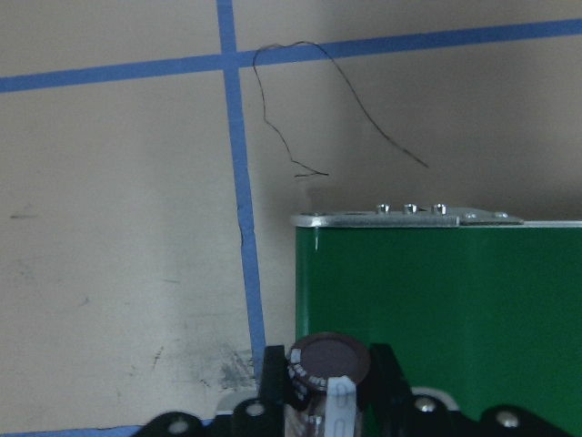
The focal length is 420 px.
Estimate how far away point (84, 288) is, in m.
0.284
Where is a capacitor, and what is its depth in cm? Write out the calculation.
Location: (328, 363)
Endpoints: (291, 383), (366, 387)
Size in pixels = sqrt((366 - 291)^2 + (387 - 383)^2) = 75 px
Real size ≈ 2.4 cm
Distance = focal length * real size / size in pixels = 420 * 2.4 / 75 = 13.4 cm
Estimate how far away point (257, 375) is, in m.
0.288
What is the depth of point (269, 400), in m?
0.119
